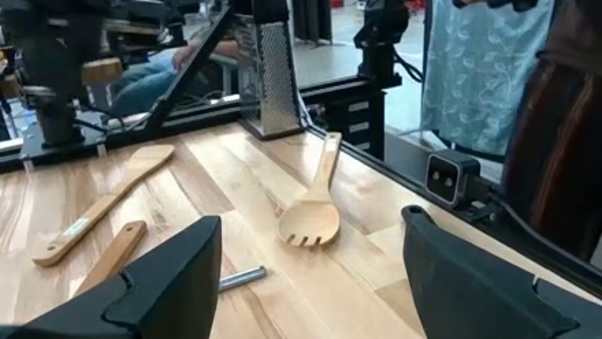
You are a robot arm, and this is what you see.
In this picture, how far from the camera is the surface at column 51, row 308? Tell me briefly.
The surface at column 51, row 308 sits about 36 cm away.

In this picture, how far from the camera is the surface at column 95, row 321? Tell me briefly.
The surface at column 95, row 321 sits about 6 cm away.

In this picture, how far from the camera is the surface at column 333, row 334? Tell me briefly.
The surface at column 333, row 334 sits about 32 cm away.

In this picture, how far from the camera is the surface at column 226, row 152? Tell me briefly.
The surface at column 226, row 152 sits about 66 cm away.

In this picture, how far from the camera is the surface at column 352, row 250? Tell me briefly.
The surface at column 352, row 250 sits about 41 cm away.

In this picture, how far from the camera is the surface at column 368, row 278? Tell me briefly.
The surface at column 368, row 278 sits about 37 cm away.

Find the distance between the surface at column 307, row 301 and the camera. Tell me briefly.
About 35 cm from the camera.

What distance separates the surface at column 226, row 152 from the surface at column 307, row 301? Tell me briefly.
About 36 cm.

